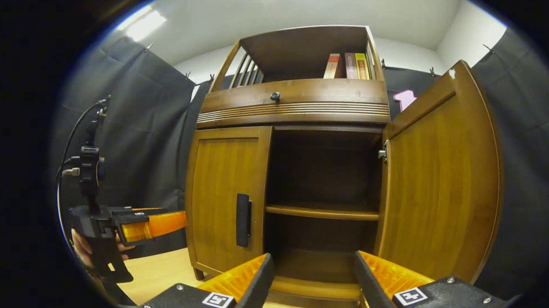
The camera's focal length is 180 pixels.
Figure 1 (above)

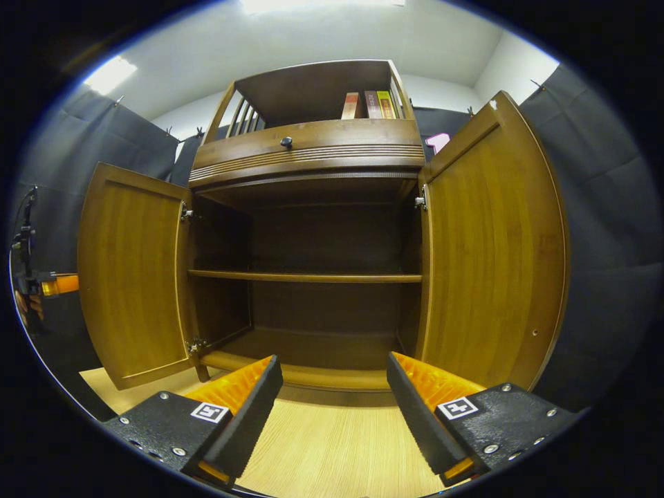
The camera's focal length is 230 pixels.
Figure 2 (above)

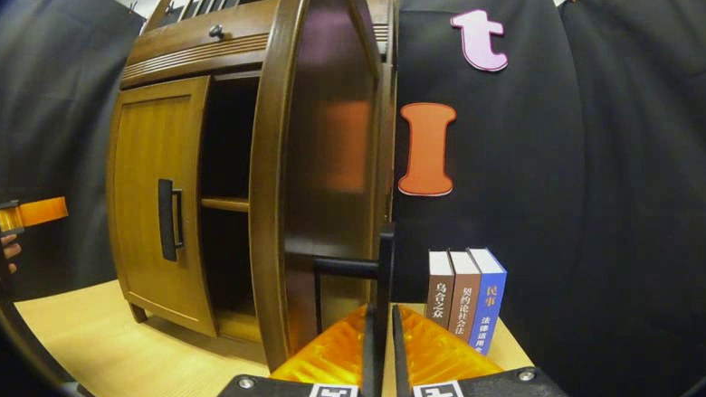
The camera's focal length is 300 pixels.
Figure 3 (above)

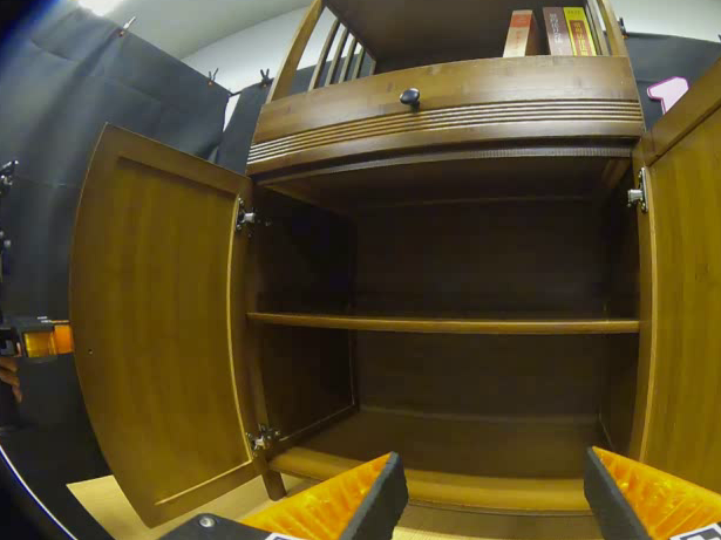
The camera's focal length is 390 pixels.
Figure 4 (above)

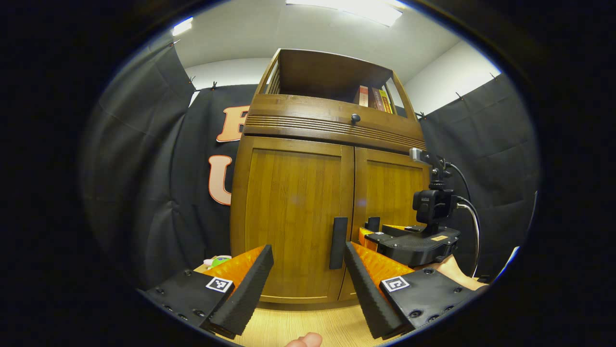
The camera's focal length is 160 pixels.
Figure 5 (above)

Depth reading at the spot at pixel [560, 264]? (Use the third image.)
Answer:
about 78.7 cm
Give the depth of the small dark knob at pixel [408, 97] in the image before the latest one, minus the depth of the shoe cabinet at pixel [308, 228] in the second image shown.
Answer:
-36.5 cm
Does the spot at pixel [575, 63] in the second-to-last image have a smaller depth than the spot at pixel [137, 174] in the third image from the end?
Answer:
yes
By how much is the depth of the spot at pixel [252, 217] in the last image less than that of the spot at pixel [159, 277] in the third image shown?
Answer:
23.6 cm
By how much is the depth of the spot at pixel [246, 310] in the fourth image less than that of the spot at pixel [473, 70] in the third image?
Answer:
21.2 cm
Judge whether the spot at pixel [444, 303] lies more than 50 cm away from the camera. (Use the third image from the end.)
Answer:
no
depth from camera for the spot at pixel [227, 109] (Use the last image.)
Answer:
about 88.5 cm
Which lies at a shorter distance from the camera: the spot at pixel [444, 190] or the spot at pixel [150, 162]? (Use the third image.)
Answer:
the spot at pixel [150, 162]
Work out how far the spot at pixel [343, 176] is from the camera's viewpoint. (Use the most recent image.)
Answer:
about 26.9 cm
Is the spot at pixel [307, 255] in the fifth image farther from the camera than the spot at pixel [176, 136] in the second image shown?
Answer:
no
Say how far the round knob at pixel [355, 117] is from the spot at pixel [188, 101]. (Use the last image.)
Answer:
about 123.8 cm
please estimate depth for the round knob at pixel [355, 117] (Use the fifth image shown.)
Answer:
about 27.9 cm
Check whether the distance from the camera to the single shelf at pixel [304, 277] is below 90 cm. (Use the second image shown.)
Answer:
yes
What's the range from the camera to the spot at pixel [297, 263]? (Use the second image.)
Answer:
about 80.9 cm
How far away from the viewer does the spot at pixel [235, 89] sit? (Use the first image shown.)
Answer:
about 55.7 cm
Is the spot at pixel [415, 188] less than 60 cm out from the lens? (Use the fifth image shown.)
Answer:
yes
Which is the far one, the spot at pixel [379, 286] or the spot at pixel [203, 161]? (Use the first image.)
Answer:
the spot at pixel [203, 161]
